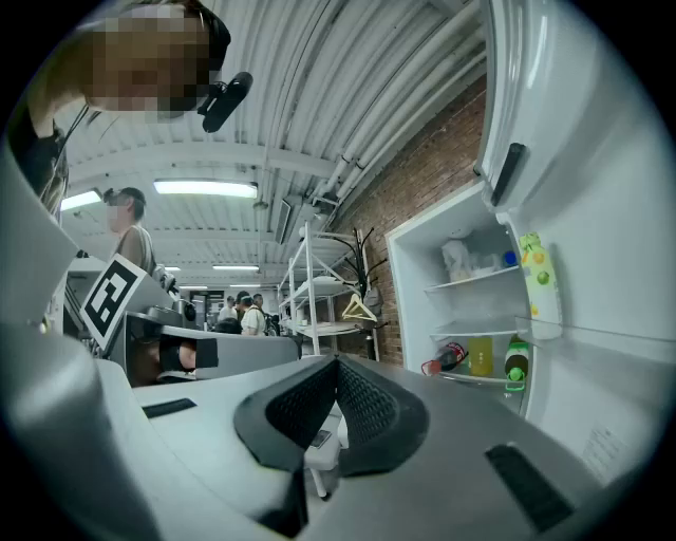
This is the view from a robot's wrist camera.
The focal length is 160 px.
> Is point (398, 361) further away from the camera than point (289, 271)? Return JSON.
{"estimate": false}
> Depth of point (361, 140) from the viewer (m)? Return JSON.
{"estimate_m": 1.16}
> Estimate how far point (203, 281) lies from point (398, 361) in the physical scene. (Unit: m) Return JSON.
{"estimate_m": 4.63}
> Estimate the depth separation of point (201, 258) relative to point (283, 178). (Unit: m) Return JSON.
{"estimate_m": 1.56}
